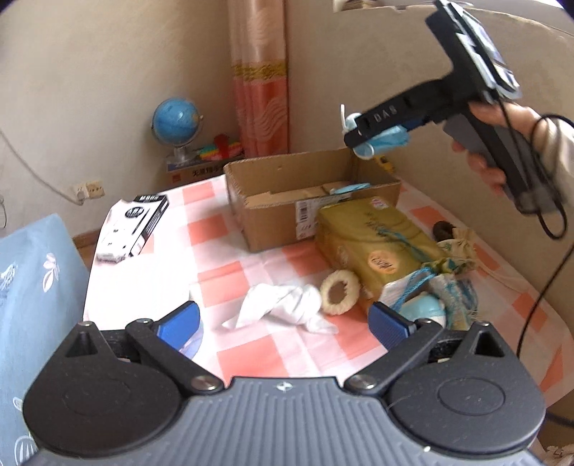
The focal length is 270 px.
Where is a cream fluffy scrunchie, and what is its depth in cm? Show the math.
Position in the image: (345, 277)
Opposite edges: (339, 270), (339, 314)
Apparent size = 314 - 270 = 44 px
Real size ~ 4.5 cm
Distance from the camera = focal length * real size / apparent size = 270 * 4.5 / 44 = 27.6 cm
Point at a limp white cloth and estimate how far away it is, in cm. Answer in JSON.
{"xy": [293, 304], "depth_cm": 24.4}
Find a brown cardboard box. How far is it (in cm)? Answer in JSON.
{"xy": [276, 194], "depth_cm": 43.9}
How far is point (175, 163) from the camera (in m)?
1.054
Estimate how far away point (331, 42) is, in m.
0.545
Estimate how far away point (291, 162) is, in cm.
42.0
